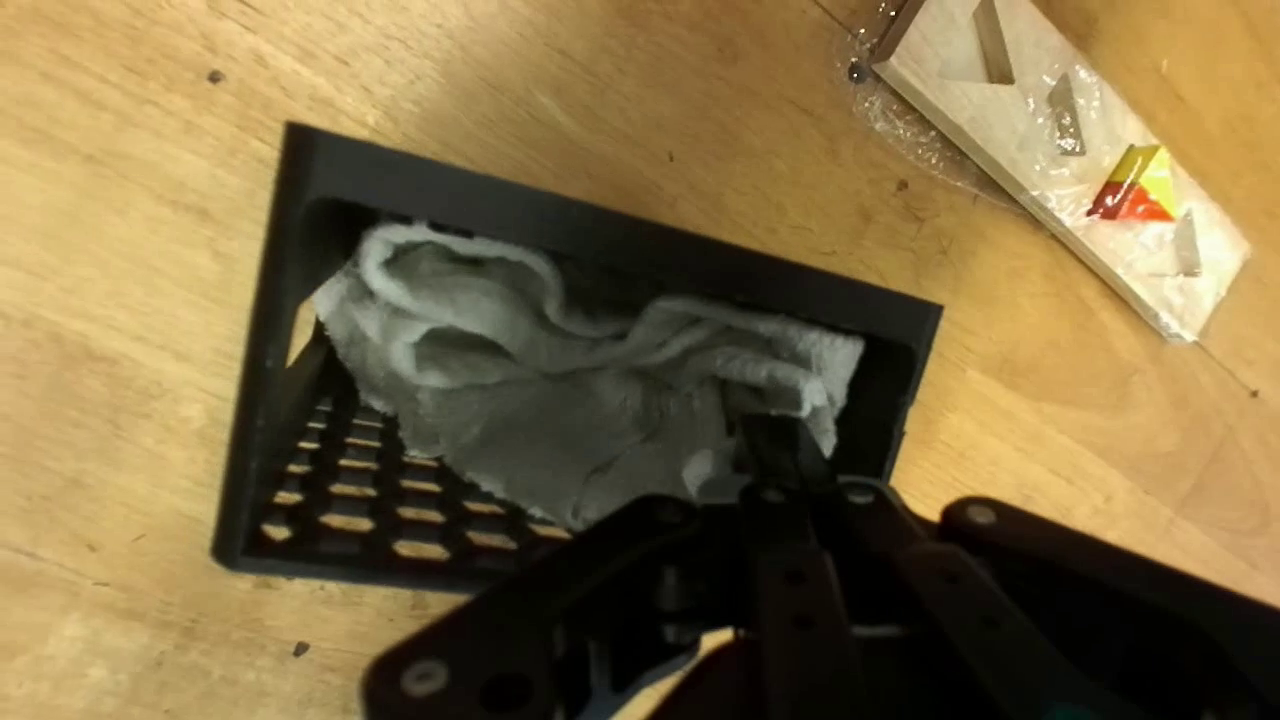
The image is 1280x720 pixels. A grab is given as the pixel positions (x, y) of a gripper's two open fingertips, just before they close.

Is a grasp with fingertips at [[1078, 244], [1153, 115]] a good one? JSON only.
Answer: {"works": true}

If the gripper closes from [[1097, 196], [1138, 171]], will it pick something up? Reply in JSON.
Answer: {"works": false, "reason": "too_narrow"}

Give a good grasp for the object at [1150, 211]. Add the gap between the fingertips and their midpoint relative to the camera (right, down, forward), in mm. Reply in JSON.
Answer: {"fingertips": [[1061, 232], [1178, 161]], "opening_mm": 63, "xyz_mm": [201, -71, 310]}

